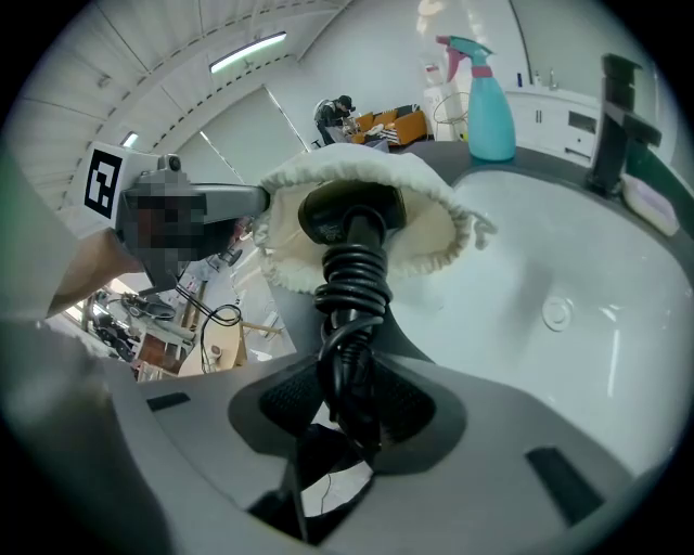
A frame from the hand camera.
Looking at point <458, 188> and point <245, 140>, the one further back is point <245, 140>.
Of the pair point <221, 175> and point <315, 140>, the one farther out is point <315, 140>.
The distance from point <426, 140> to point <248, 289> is 11.6 feet.
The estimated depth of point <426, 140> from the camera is 7.0 feet.
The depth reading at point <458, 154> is 0.7 feet.
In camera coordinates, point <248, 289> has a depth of 6.2 feet.
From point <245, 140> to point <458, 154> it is 14.5 feet.
